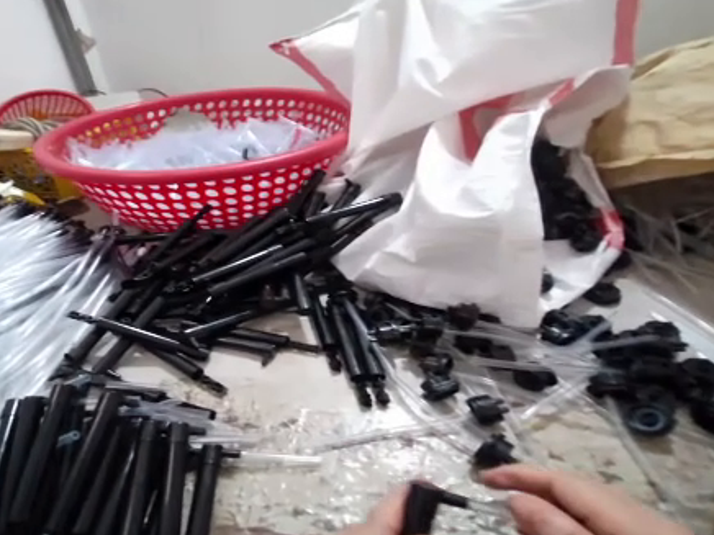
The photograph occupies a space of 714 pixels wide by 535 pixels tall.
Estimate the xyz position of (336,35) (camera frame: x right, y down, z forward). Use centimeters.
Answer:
(-2.6, -34.7, 58.7)

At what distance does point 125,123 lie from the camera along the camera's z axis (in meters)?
0.769

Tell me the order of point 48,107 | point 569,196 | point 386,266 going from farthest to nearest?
point 48,107
point 569,196
point 386,266

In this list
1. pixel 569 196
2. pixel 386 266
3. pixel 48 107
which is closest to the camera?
pixel 386 266

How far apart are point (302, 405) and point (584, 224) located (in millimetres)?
376

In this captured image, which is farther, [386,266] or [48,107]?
[48,107]

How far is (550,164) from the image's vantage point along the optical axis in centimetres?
66.1

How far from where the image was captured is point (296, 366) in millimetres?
459

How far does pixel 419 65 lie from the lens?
52.3 cm

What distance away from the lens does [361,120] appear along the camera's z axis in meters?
0.580

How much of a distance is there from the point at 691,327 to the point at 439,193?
27.9cm

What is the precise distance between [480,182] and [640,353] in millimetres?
224

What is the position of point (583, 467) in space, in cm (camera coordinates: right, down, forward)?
(14.7, 17.8, 39.8)

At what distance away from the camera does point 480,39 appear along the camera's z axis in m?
0.504

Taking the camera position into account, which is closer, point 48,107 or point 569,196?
point 569,196

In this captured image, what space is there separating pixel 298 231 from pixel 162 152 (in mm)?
312

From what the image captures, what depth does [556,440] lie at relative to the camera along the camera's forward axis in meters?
0.414

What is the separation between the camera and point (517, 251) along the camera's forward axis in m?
0.425

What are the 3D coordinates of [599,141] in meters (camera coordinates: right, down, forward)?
(0.263, -0.189, 0.650)

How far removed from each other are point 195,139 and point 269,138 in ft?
0.366

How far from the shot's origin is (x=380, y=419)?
1.362 ft

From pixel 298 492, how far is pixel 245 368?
0.140 metres
